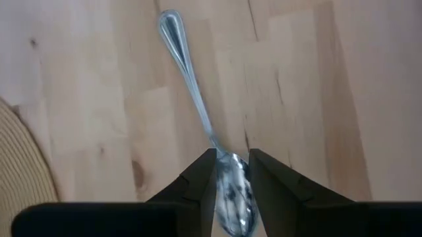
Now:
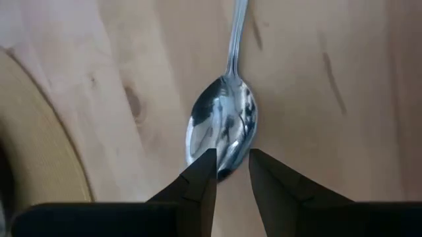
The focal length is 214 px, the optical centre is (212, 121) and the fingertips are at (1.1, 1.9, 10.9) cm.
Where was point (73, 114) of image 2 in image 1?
[71, 175]
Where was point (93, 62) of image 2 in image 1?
[105, 135]
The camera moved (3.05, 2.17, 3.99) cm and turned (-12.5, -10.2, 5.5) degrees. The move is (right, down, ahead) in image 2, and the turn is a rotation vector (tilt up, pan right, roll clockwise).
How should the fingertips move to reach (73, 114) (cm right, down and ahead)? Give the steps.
Match in image 1: (71, 175)
Lens distortion: small
Corrected for the turn = (71, 175) rotated by (12.5, 10.2, -5.5) degrees = (127, 134)
Disparity in x = 127 - 73 = 54 px
Pixels from centre = 127 - 212 = -85 px
Depth = (focal length * move right - pixels from centre * move ahead) / disparity = (214 * 3.05 - (-85) * 3.99) / 54 = (652.7 - (-339.15)) / 54 = 991.85 / 54 = 18.4 cm
Right of the camera = (x - centre x) * depth / focal length = (73 - 212) * 18.4 / 214 = -12.0 cm
Down from the camera = (y - centre y) * depth / focal length = (114 - 121) * 18.4 / 214 = -0.6 cm
From the fingertips = (right, down, depth) - fingertips = (-12.0, -0.6, 18.4) - (1.1, 1.9, 10.9) = (-13.1, -2.5, 7.5) cm
Between the fingers? no
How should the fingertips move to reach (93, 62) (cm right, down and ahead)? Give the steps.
Match in image 1: (105, 135)
Lens distortion: small
Corrected for the turn = (105, 135) rotated by (12.5, 10.2, -5.5) degrees = (148, 96)
Disparity in x = 148 - 93 = 55 px
Pixels from centre = 148 - 212 = -64 px
Depth = (focal length * move right - pixels from centre * move ahead) / disparity = (214 * 3.05 - (-64) * 3.99) / 55 = (652.7 - (-255.36)) / 55 = 908.06 / 55 = 16.5 cm
Right of the camera = (x - centre x) * depth / focal length = (93 - 212) * 16.5 / 214 = -9.2 cm
Down from the camera = (y - centre y) * depth / focal length = (62 - 121) * 16.5 / 214 = -4.5 cm
From the fingertips = (right, down, depth) - fingertips = (-9.2, -4.5, 16.5) - (1.1, 1.9, 10.9) = (-10.3, -6.4, 5.6) cm
Between the fingers? no
